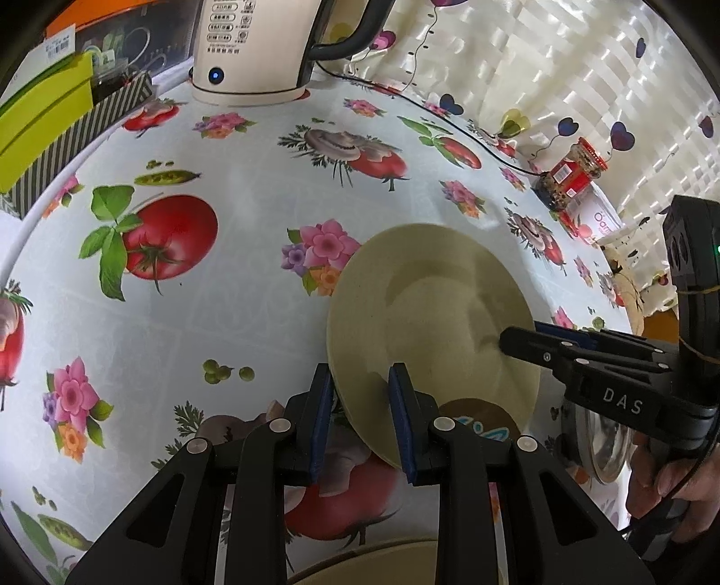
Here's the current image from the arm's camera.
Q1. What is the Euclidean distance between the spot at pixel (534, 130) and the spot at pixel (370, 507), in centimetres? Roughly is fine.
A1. 56 cm.

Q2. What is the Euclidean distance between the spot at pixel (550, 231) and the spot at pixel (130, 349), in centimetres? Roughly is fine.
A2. 46 cm.

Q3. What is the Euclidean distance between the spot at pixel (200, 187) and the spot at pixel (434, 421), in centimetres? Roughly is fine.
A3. 19 cm.

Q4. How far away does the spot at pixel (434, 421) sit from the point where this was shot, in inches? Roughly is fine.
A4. 3 in.

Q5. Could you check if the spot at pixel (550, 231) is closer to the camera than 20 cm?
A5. No.

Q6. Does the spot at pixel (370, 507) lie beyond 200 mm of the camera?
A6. No.

